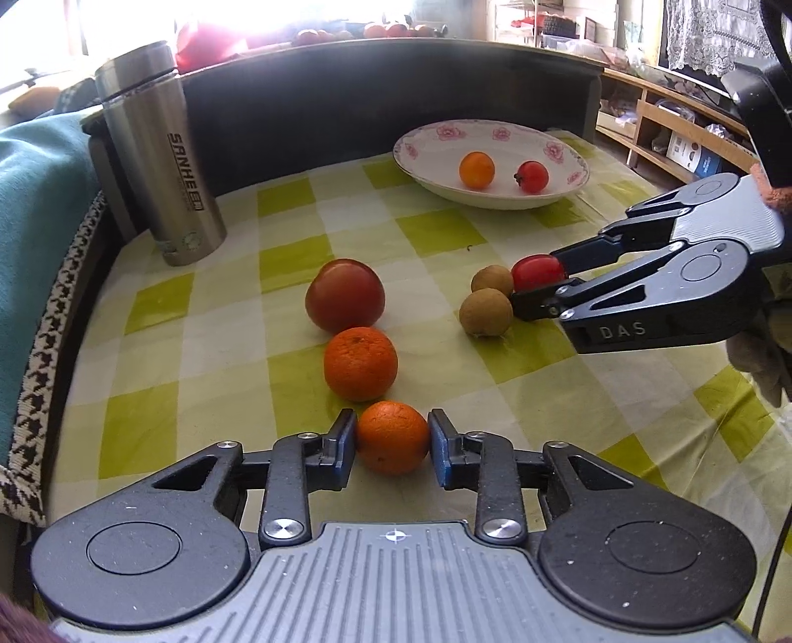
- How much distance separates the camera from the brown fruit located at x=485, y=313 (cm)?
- 19.4 centimeters
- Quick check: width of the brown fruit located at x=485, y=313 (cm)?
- 3.0 centimeters
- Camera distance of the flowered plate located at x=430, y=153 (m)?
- 0.346 meters
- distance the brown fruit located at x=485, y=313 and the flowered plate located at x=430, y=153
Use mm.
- 232 millimeters
